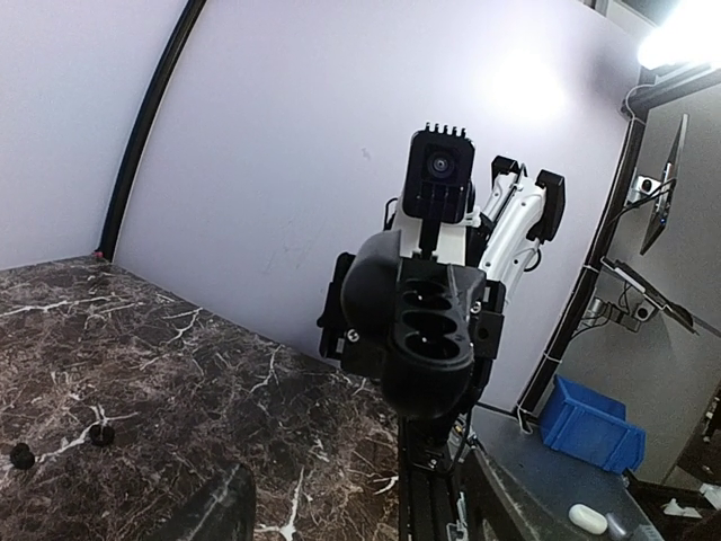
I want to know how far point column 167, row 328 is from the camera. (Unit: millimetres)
578 millimetres

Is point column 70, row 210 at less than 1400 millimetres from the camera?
Yes

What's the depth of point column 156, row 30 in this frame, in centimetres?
64.9 centimetres

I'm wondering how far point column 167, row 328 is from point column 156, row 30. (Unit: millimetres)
628 millimetres

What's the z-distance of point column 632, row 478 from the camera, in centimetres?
55.9 centimetres

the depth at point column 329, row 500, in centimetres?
36.0 centimetres

